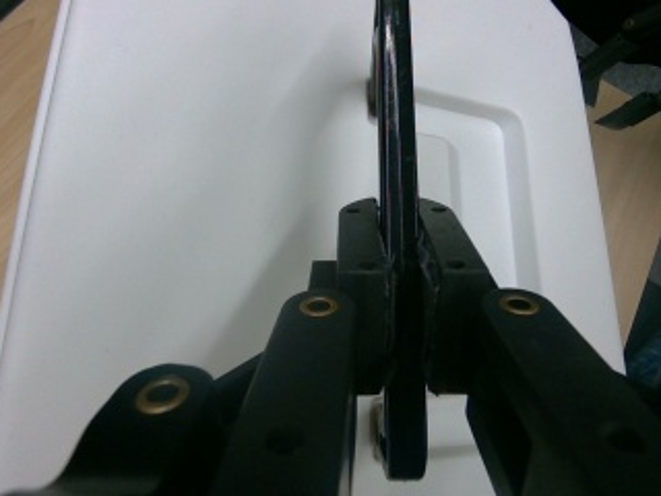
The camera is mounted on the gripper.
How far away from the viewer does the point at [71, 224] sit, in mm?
187 millimetres
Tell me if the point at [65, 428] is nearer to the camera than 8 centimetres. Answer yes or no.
No
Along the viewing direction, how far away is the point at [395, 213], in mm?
100 millimetres
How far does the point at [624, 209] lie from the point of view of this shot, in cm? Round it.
40 centimetres
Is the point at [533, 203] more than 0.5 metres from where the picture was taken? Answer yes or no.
No
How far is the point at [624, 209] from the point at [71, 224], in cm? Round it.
44 centimetres
